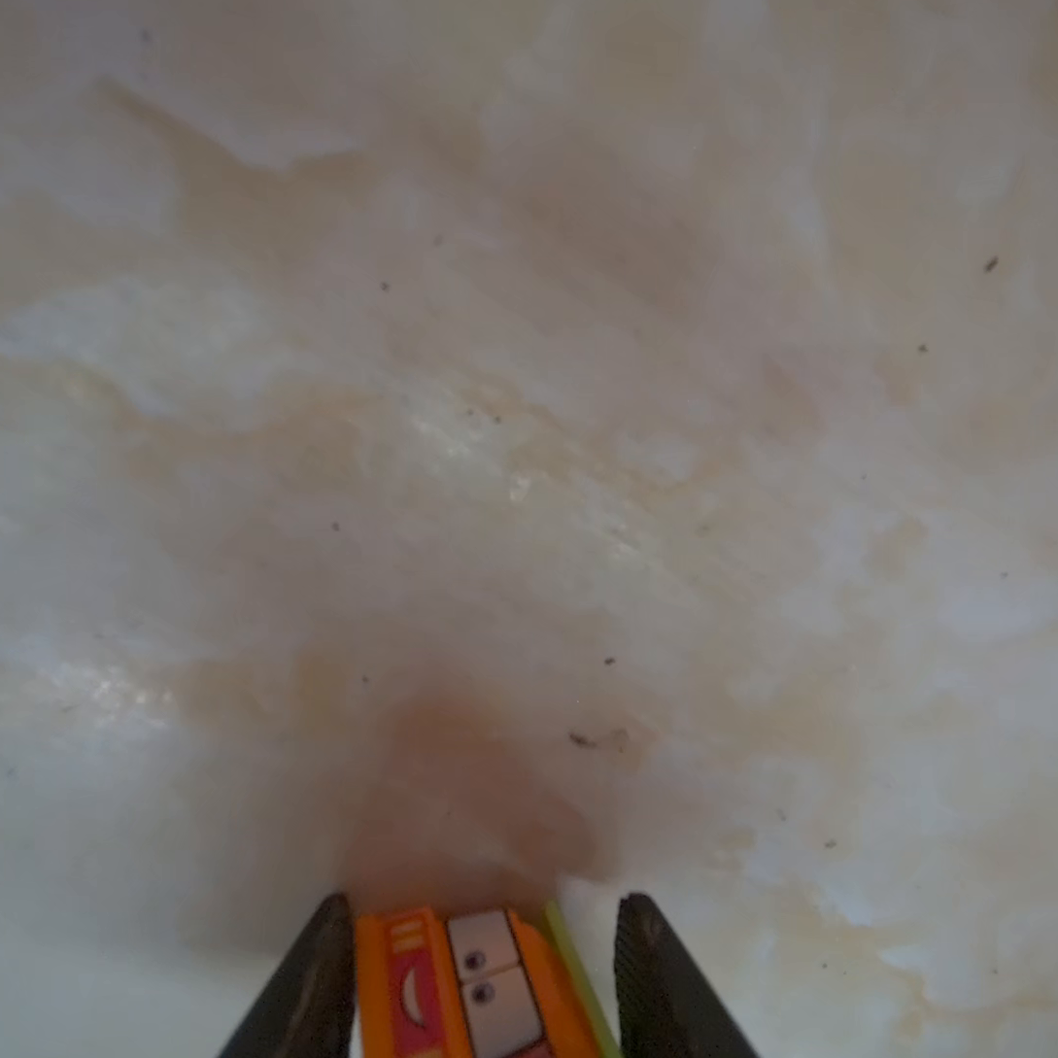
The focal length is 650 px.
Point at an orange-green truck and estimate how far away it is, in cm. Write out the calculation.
Location: (456, 1021)
Edge pixels: (361, 1025), (599, 1025)
Size in the image = 599 - 361 = 238 px
Actual size ≈ 2.9 cm
Depth = focal length × actual size / size in the image = 650 × 2.9 / 238 = 7.9 cm
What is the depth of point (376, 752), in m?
0.090
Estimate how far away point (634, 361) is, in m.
0.083
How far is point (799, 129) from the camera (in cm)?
7.9
